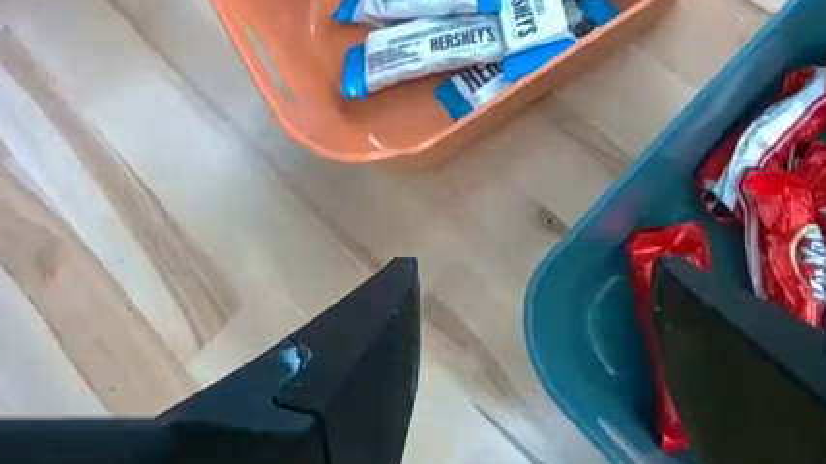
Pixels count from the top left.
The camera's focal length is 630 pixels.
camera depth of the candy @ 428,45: 30 centimetres
